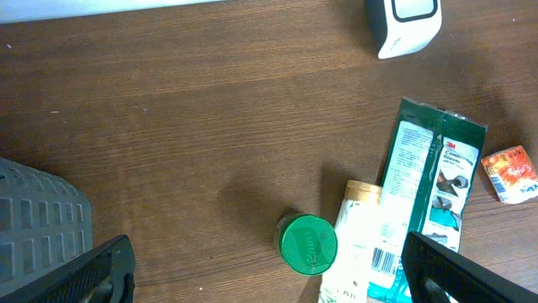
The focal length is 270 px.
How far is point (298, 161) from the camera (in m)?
0.410
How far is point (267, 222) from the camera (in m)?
0.389
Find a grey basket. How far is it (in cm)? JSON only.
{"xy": [45, 209], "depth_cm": 25.9}
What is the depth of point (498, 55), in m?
0.475
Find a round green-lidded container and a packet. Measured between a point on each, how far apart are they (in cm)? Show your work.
Round green-lidded container: pixel (305, 239), depth ≈ 30.9 cm
Packet: pixel (508, 167), depth ≈ 40.7 cm
Difference in the image plane ≈ 32.9 cm
Depth difference = 40.7 − 30.9 = 9.8 cm
Distance = √(difference in the image plane² + depth difference²) = √(32.9² + 9.8²) = 34.3 cm
